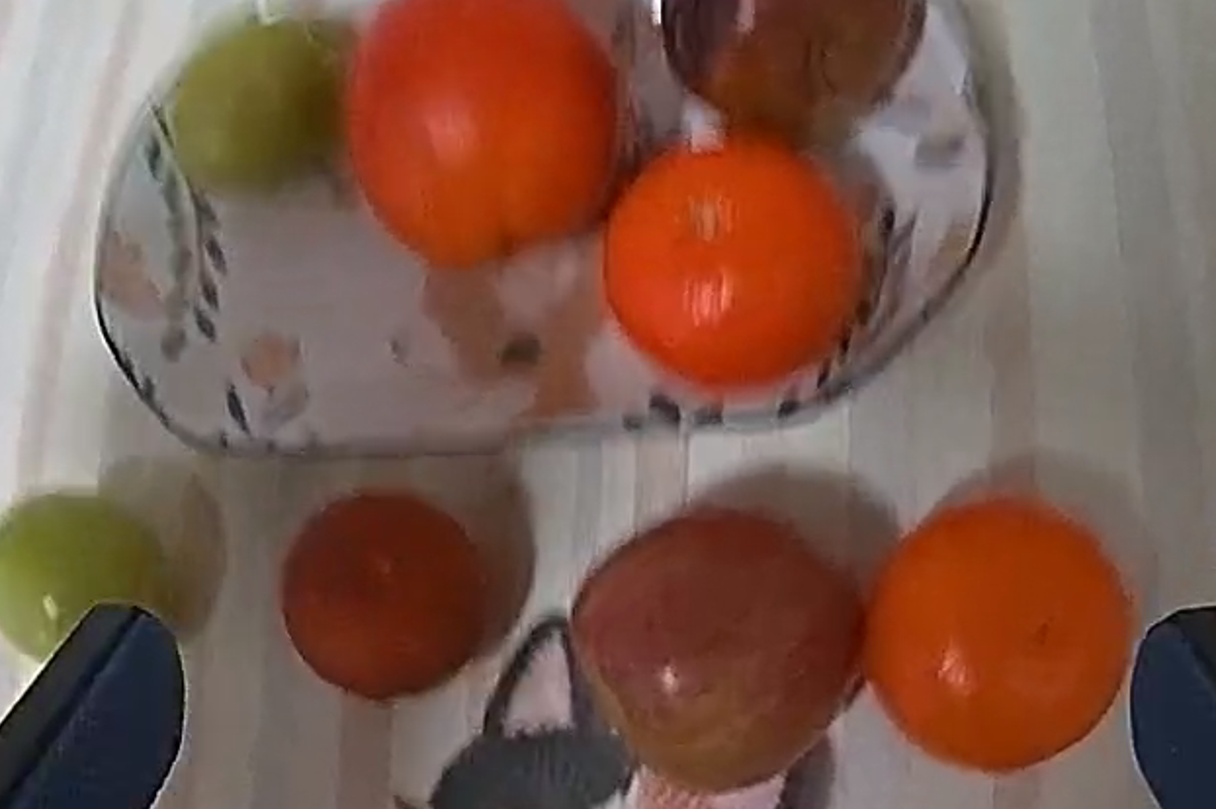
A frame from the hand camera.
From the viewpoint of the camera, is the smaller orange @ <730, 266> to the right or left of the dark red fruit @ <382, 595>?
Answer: right
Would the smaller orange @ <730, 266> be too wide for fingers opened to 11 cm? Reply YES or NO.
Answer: NO
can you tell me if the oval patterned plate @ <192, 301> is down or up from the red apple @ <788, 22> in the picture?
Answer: down
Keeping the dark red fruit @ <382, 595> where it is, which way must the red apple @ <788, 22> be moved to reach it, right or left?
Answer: left
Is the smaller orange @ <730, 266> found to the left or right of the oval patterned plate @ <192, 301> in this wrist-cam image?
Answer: right
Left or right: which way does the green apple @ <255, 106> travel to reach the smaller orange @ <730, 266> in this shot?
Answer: right
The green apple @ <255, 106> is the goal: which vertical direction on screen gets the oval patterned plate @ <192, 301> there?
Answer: up
